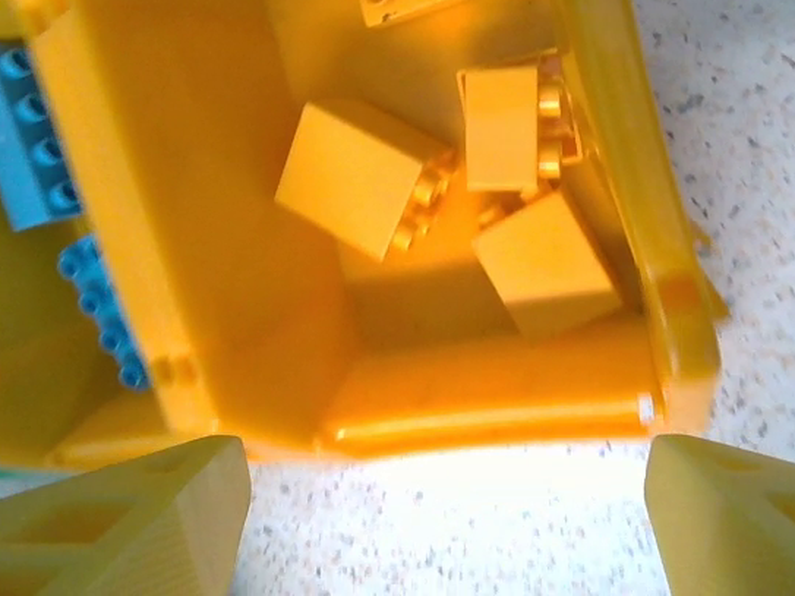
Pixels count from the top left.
Question: With the origin at the blue lego located at [81, 267] and x increasing to the left in the image, is the yellow square lego located at [365, 174]'s x coordinate negative or positive?
Answer: negative

Question: Which direction, right or left from the camera's perspective, does the blue lego located at [81, 267] travel if someone pushes it directly away from the yellow square lego located at [365, 174]?
Answer: left

